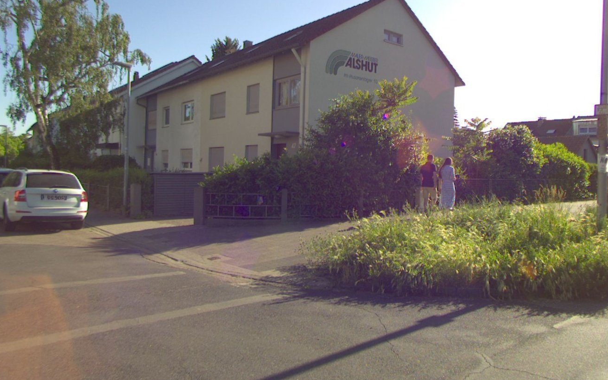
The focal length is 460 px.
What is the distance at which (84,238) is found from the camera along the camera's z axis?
33.0 ft

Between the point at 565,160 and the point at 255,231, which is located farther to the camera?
the point at 565,160

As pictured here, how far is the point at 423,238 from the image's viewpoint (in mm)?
6819

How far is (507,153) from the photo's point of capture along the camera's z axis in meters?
19.1

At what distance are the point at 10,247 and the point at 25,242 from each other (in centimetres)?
77

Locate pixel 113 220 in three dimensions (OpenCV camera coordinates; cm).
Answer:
(-545, 85, 1315)

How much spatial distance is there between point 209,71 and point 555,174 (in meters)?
17.3

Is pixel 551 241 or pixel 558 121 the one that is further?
pixel 558 121

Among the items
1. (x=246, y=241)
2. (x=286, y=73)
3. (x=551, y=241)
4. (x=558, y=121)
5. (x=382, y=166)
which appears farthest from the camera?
(x=558, y=121)

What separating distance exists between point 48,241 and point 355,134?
8088 millimetres

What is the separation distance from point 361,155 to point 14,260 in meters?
8.69

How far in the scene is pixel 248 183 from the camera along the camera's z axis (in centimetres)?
1211

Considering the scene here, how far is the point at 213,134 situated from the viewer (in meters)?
24.5

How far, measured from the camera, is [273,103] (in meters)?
20.2

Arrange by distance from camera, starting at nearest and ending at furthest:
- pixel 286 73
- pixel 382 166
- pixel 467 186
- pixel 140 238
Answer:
1. pixel 140 238
2. pixel 382 166
3. pixel 467 186
4. pixel 286 73

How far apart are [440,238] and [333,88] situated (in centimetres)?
1302

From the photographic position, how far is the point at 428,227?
8.20 meters

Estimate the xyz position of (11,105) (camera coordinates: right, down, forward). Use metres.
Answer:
(-15.68, -4.37, 24.28)

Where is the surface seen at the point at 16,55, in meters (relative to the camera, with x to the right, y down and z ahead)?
(-15.05, -6.76, 23.60)

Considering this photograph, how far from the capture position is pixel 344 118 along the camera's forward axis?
13.4 m

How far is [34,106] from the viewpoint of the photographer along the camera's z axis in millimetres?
24508

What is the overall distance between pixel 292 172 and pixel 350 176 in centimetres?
170

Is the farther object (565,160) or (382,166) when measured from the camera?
(565,160)
